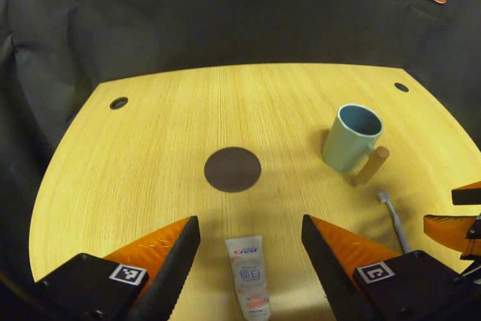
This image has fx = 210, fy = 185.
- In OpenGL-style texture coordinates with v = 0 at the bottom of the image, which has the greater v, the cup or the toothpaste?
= the cup
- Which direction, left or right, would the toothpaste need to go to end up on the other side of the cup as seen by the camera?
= right
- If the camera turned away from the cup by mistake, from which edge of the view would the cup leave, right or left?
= right
